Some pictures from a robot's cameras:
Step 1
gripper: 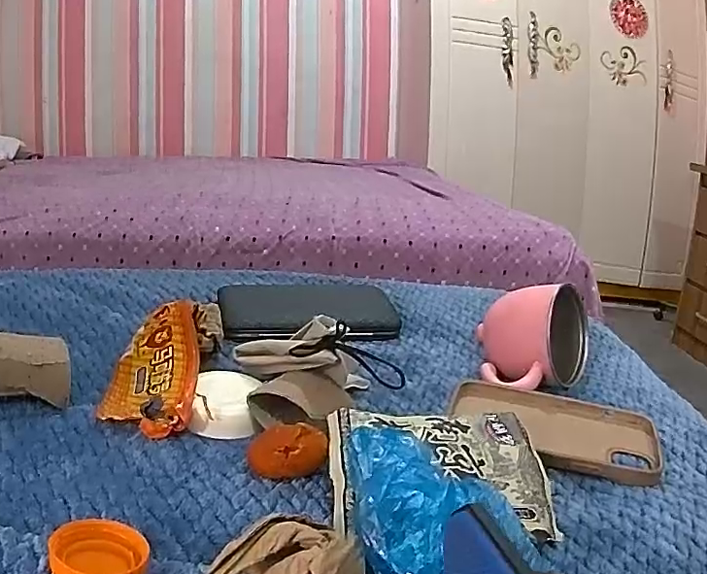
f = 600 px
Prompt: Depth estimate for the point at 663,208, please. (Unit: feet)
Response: 9.1 ft.

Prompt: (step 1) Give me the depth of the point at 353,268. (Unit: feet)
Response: 3.8 ft.

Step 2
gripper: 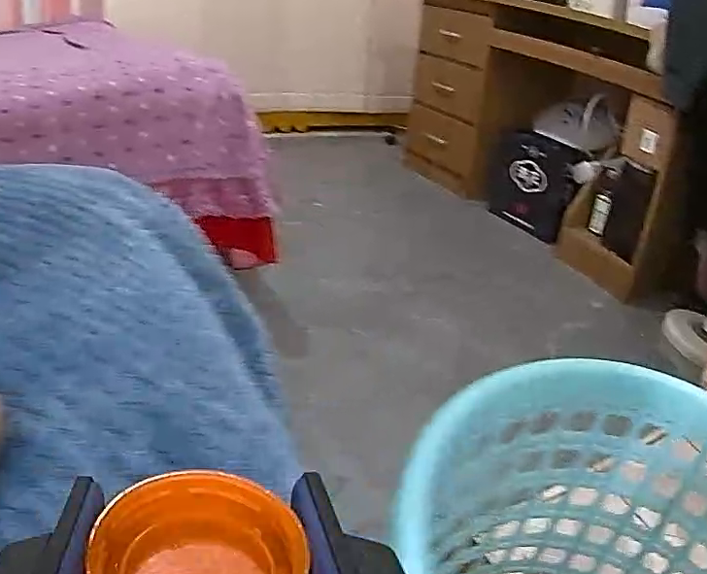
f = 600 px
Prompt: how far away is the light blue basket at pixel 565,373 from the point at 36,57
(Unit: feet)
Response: 4.2 ft.

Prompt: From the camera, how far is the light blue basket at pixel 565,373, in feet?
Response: 0.9 ft.

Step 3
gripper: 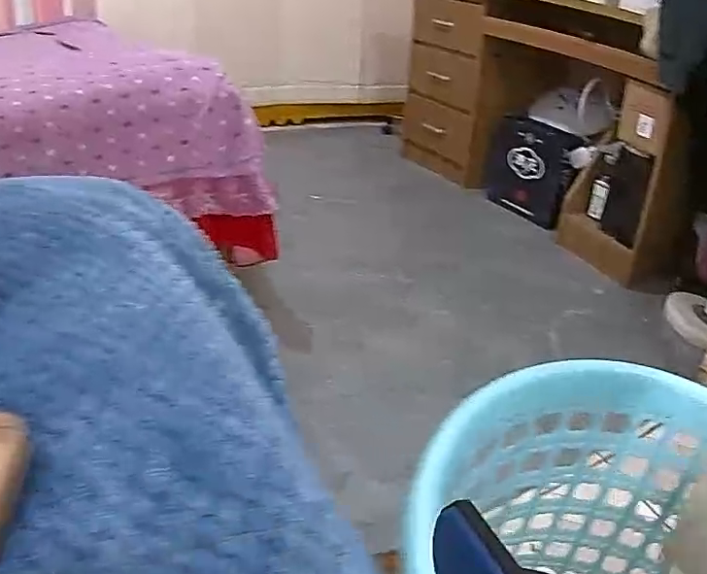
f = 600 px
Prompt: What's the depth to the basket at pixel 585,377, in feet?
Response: 1.0 ft.

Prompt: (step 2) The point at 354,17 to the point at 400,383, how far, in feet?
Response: 6.6 ft.

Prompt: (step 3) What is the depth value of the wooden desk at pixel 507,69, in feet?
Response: 6.5 ft.

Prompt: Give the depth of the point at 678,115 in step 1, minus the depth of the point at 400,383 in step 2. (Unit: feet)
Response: 5.1 ft.

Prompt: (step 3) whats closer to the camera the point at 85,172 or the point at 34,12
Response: The point at 85,172.

